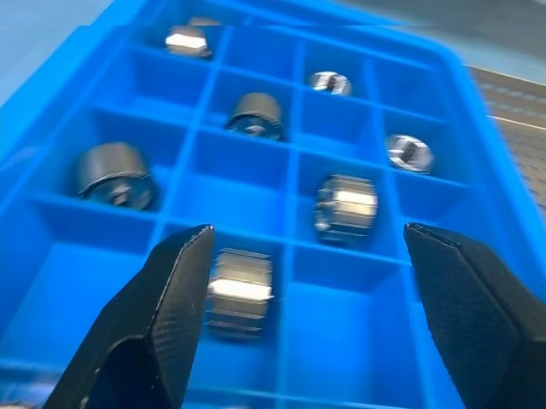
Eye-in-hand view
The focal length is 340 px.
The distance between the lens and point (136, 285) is 6.8 centimeters.
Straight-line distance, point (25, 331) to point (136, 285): 9.0 centimeters.
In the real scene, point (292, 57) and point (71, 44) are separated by 13.4 centimeters, point to point.
